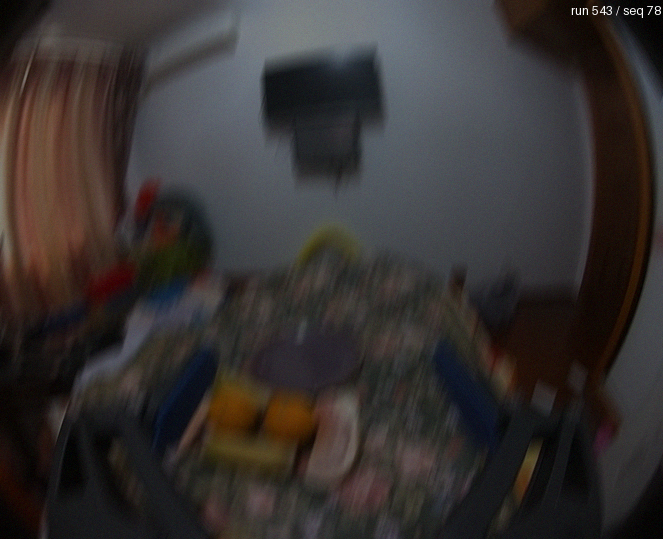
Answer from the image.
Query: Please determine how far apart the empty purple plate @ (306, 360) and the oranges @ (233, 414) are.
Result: ~19 cm.
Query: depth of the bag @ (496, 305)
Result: ~124 cm.
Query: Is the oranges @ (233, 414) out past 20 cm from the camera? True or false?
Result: True.
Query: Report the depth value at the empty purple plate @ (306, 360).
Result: ~44 cm.
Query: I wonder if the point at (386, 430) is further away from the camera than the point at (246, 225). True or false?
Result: False.
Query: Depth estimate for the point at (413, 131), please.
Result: ~132 cm.
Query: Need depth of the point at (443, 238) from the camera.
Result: ~153 cm.
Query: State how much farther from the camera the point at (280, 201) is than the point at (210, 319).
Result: ~89 cm.
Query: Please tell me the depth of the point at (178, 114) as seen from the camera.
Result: ~148 cm.
